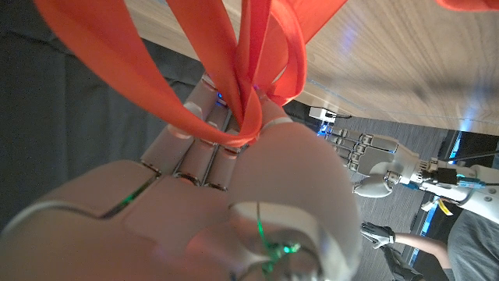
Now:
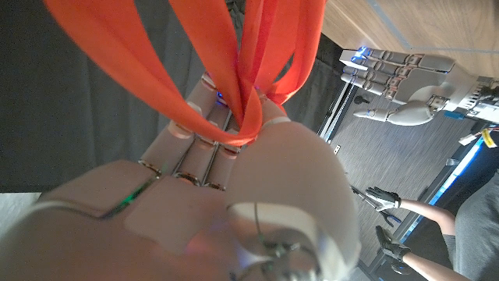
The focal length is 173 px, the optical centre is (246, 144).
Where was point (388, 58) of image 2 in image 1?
[346, 135]
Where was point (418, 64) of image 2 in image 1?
[370, 143]
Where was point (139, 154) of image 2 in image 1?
hidden
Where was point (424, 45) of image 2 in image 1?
[374, 108]
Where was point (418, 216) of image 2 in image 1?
[414, 249]
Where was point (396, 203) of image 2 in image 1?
[391, 238]
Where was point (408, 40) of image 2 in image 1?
[360, 106]
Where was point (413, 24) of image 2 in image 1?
[359, 99]
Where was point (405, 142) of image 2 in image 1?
hidden
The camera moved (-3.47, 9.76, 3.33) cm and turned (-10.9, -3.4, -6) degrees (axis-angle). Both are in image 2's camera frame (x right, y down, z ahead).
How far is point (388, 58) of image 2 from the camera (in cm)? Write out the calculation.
In image 1: (346, 135)
Lens distortion: small, but non-square pixels can throw off triangulation
Estimated depth ≈ 38.0 cm
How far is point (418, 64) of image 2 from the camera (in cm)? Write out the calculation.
In image 1: (370, 143)
Lens distortion: small, but non-square pixels can throw off triangulation
Estimated depth ≈ 34.4 cm
